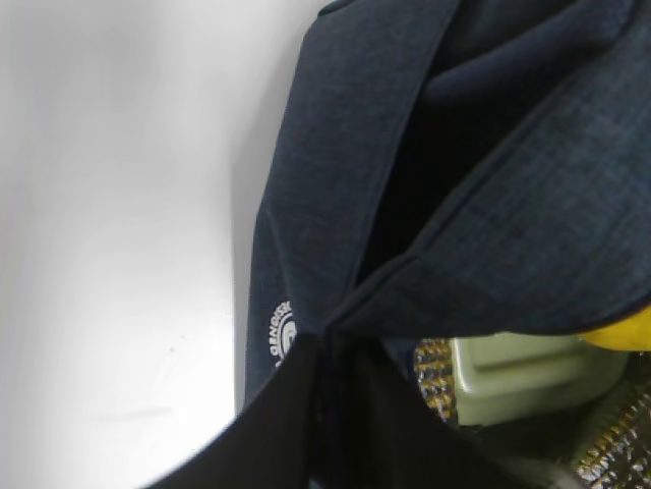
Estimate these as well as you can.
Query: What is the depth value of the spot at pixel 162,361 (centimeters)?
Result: 24.4 cm.
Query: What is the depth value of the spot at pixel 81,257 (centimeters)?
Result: 23.6 cm.
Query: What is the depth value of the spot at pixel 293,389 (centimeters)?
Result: 8.9 cm.
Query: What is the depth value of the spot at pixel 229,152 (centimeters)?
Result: 25.3 cm.
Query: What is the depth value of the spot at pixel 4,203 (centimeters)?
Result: 22.8 cm.
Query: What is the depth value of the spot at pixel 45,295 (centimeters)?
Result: 23.2 cm.
